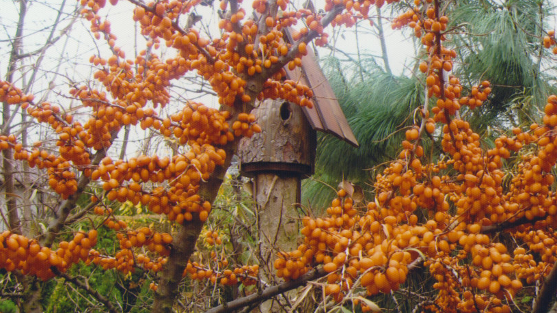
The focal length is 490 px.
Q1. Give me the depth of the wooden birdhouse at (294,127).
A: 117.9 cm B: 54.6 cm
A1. A: 117.9 cm

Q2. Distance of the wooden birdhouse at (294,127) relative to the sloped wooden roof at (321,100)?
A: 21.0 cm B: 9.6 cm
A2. B: 9.6 cm

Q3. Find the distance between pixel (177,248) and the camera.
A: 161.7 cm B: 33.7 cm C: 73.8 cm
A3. C: 73.8 cm

